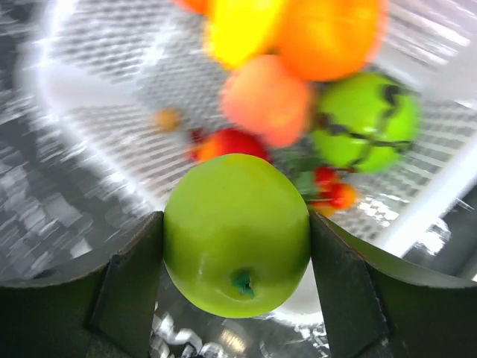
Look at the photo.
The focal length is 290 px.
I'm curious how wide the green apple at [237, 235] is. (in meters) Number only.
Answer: 0.065
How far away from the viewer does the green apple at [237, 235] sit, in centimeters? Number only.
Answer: 11.6
